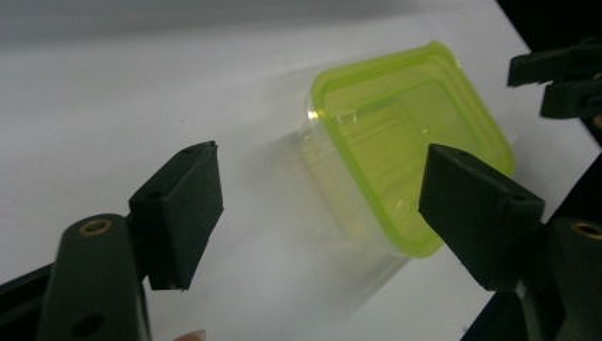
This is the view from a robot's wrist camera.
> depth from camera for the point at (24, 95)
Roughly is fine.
About 0.14 metres.
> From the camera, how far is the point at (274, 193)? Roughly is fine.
Somewhere near 0.18 metres.
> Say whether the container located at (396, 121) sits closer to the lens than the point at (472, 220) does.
No.
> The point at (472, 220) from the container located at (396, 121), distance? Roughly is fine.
They're about 0.18 metres apart.
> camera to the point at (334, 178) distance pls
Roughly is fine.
Depth: 0.21 metres.
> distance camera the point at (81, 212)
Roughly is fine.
Roughly 0.14 metres.
